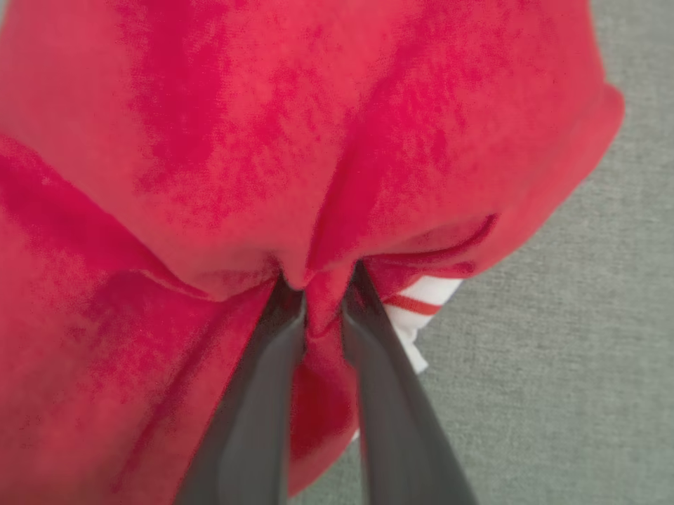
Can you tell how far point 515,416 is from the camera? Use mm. The camera sees point 515,416 at a depth of 109 millimetres.
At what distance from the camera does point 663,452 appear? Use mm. Point 663,452 is at a depth of 109 millimetres.
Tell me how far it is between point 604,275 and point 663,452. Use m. In the real scene, point 604,275 and point 663,452 are separated by 0.058 metres, point to point.
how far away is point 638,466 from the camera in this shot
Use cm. The camera is separated from point 638,466 by 10.9 centimetres.
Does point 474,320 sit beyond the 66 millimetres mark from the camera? yes
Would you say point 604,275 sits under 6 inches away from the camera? yes
